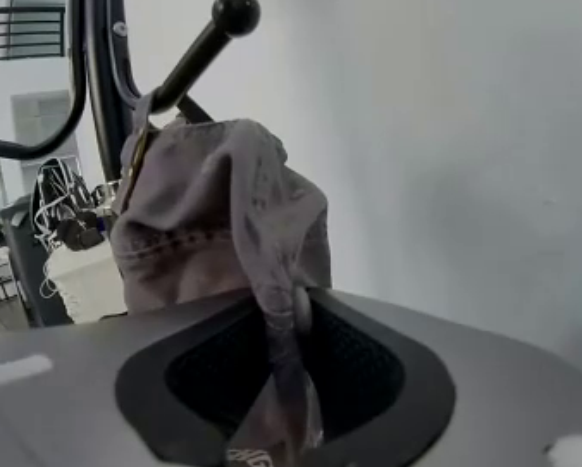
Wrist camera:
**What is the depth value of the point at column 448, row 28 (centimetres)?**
20.8 cm.

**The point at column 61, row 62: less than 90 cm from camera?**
No.

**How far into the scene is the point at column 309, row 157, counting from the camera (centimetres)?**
41.7 cm.

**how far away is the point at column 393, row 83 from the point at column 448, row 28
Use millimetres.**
97 mm.

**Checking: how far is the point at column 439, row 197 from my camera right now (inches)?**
12.0 in.

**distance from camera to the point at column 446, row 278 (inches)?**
13.5 in.

